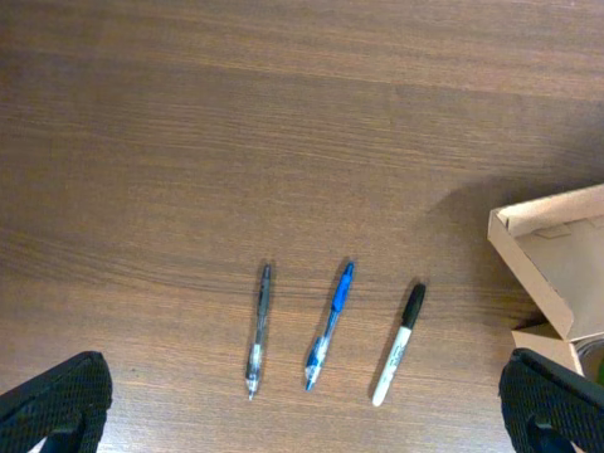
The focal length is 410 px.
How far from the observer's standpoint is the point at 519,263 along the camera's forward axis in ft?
1.272

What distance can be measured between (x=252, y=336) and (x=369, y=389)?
138 millimetres

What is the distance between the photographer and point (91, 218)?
0.476 metres

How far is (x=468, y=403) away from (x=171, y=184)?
410 millimetres

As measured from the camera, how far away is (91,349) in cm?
45.1

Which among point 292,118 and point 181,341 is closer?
point 181,341

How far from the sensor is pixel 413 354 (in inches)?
17.30

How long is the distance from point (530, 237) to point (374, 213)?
0.167 meters

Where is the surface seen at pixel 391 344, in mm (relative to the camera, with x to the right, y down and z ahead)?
(98, 128, 442)

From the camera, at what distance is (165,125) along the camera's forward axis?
19.36 inches

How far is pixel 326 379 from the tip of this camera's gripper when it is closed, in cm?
36.8

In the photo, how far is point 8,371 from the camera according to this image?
45.0 centimetres

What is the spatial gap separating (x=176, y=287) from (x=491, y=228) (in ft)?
1.149

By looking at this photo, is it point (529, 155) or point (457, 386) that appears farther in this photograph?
point (529, 155)

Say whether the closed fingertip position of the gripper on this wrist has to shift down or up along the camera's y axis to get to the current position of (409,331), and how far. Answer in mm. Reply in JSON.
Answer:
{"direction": "down", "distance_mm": 79}

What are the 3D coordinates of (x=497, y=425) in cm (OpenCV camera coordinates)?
(20.8, 21.2, 42.5)

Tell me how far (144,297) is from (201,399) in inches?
5.05

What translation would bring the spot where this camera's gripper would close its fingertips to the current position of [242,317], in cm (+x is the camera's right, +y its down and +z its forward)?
(-6.7, 6.7, 35.7)

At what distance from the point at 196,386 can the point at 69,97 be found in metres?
0.377

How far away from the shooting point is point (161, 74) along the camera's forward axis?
1.650 feet

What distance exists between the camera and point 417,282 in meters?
0.452

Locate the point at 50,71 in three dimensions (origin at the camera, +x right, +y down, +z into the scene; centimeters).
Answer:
(-31.1, -19.3, 50.9)

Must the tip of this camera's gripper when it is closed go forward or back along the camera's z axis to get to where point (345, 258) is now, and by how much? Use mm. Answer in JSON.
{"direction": "forward", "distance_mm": 363}

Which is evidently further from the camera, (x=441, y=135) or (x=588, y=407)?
(x=441, y=135)

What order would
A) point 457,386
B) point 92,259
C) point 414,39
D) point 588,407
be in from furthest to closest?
point 414,39 > point 92,259 > point 457,386 > point 588,407

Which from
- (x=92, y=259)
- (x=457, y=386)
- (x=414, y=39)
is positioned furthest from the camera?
(x=414, y=39)

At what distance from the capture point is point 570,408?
0.070 m
